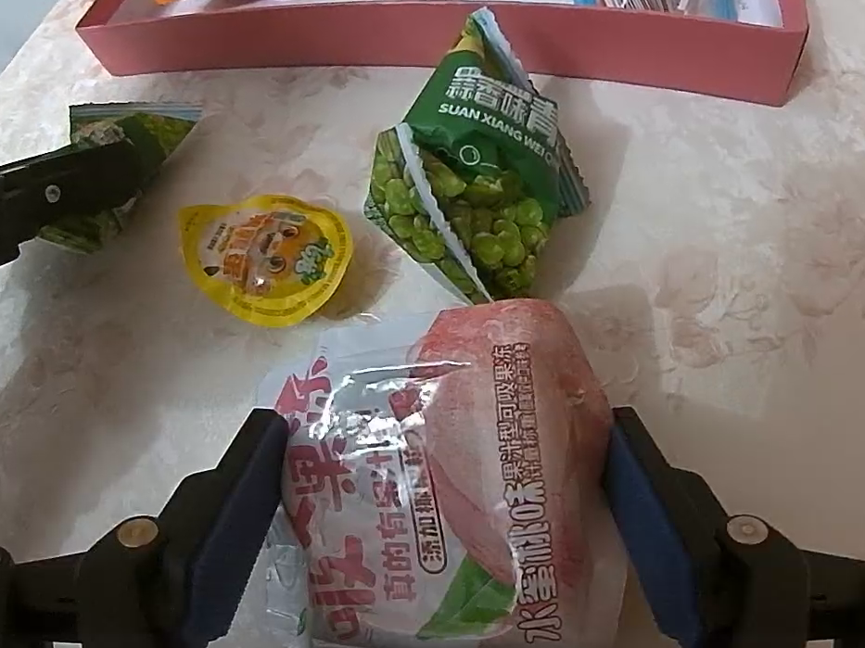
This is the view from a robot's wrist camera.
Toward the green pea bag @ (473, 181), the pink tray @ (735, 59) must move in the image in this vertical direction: down.
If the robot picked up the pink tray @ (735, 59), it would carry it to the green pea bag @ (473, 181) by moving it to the left in the frame.
